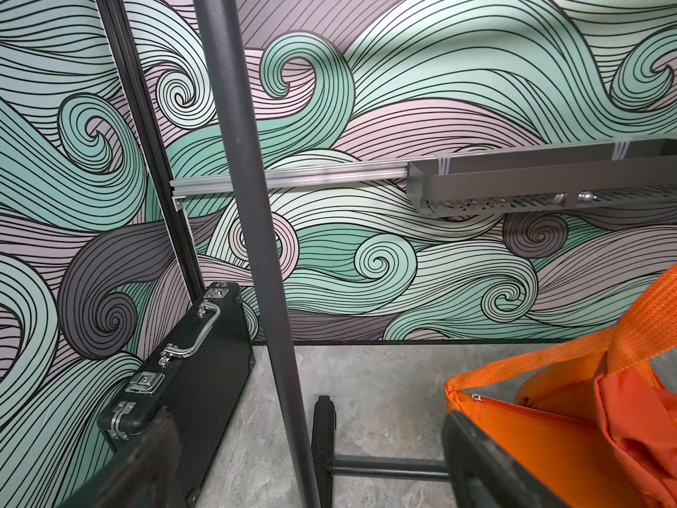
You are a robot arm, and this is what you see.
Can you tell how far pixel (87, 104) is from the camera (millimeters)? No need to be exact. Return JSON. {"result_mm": 402}
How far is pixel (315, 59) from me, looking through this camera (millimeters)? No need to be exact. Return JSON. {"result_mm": 501}
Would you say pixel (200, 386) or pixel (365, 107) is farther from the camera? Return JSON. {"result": "pixel (365, 107)"}
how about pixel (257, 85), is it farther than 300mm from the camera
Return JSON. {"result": true}
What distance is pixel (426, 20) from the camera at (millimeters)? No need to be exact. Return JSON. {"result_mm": 484}
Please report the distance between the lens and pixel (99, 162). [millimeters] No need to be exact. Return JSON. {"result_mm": 421}
